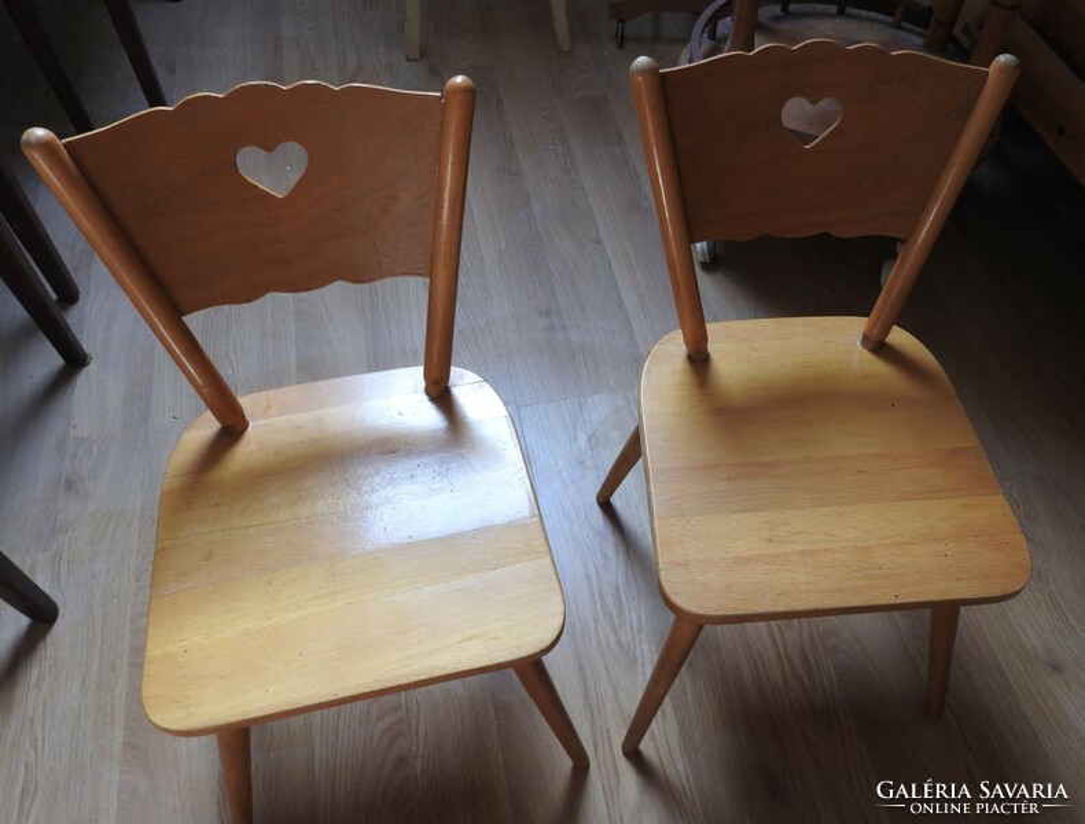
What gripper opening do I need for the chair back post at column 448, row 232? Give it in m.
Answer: 0.03
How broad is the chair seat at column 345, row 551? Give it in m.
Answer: 0.40
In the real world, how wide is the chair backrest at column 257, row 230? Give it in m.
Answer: 0.38
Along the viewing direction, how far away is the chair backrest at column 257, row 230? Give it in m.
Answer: 1.27
